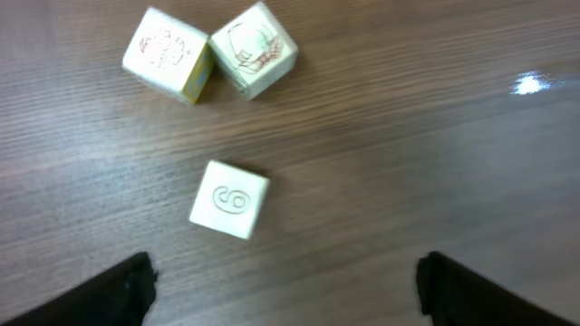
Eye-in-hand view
Query: Tell me if the surface at (46, 58) is beyond 30 centimetres from the camera.
Result: no
Query: Is the camera more than 7 centimetres away from the surface at (401, 134)?
Result: yes
Query: What's the depth of the surface at (371, 231) in this frame?
Result: Approximately 17.4 centimetres.
Query: Guess how far the surface at (173, 101) is from the lens.
Result: Roughly 16.3 centimetres.
